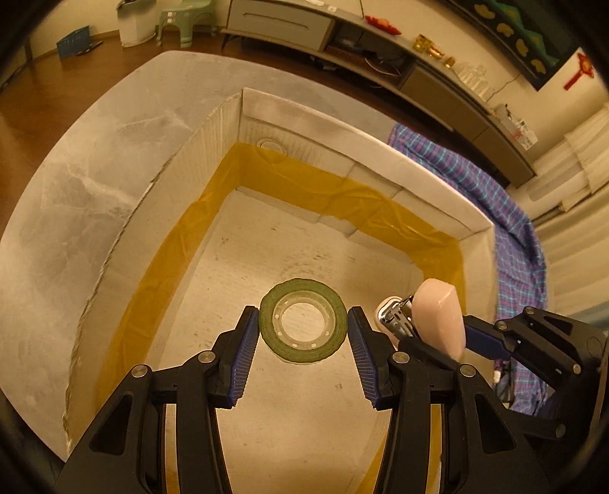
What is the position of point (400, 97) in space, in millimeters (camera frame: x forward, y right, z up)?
(1197, 645, 1011)

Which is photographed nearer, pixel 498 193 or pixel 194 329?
pixel 194 329

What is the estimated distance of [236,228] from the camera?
0.224 metres

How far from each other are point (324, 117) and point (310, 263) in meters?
0.141

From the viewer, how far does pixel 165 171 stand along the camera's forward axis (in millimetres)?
92

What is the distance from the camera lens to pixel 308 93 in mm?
341

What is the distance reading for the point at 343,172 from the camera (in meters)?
0.169

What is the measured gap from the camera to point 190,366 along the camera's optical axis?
0.068m

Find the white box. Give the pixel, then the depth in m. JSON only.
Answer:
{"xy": [380, 146], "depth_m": 0.137}

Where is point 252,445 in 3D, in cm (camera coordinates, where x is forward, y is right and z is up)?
(15.9, -4.5, -18.0)

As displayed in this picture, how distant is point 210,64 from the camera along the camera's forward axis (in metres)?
0.313

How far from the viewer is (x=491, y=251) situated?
0.492 feet

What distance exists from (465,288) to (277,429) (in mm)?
213

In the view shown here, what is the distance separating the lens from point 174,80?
28.0 centimetres

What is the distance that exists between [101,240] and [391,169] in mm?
281

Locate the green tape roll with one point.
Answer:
[304, 320]

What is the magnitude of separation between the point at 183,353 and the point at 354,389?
166 mm

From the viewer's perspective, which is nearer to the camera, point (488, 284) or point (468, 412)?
point (468, 412)

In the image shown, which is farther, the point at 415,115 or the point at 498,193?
the point at 415,115
